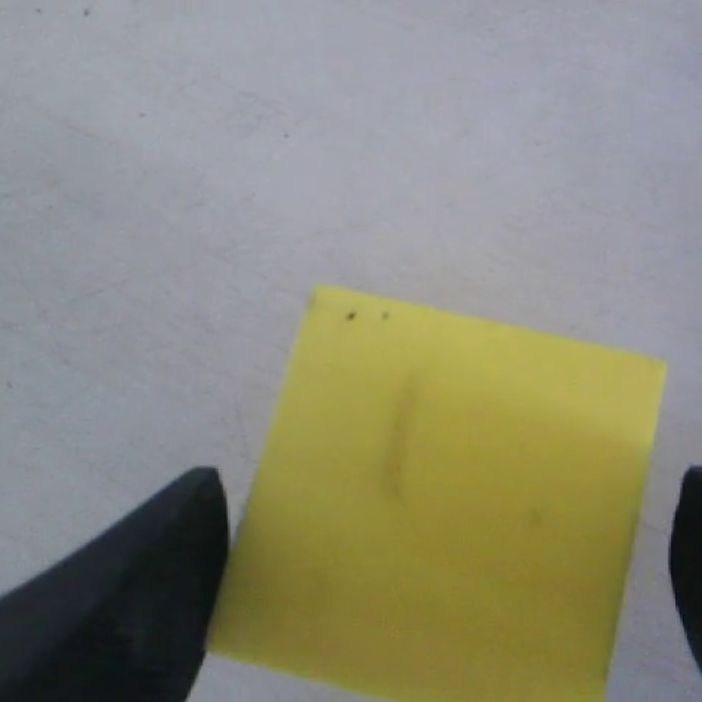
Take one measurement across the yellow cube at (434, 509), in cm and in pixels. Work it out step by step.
Actual span ≈ 5.7 cm
Opposite edges: (258, 471), (629, 552)
Apparent span = √((629 − 258)² + (552 − 471)²) = 380 px
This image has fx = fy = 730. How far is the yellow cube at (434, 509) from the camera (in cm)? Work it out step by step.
Depth = focal length × actual span / apparent span = 730 × 5.7 / 380 = 10.9 cm
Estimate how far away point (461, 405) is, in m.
0.112
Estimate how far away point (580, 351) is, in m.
0.113
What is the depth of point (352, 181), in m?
0.187
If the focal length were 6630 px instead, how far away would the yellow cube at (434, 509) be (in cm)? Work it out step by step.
Depth = focal length × actual span / apparent span = 6630 × 5.7 / 380 = 99.5 cm
